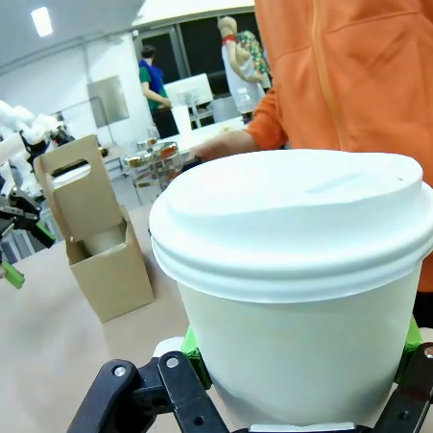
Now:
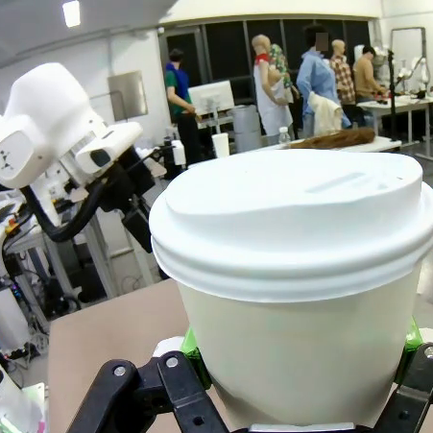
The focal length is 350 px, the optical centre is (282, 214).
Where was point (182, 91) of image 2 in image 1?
[157, 86]
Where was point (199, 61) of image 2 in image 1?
[176, 61]
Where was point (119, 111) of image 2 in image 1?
[100, 118]
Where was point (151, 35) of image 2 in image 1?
[126, 38]
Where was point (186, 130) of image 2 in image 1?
[165, 126]
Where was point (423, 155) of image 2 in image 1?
hidden
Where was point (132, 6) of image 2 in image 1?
[101, 9]
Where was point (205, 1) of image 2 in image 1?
out of view
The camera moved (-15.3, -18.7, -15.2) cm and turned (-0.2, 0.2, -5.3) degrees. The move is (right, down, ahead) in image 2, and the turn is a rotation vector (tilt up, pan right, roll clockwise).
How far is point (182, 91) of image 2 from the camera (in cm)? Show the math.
Same point in image 1: (157, 86)
Lens distortion: too large to triangulate
Depth ~ 403.0 cm
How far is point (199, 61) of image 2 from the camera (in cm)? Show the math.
Same point in image 1: (176, 61)
Lens distortion: too large to triangulate
Depth ~ 596.6 cm
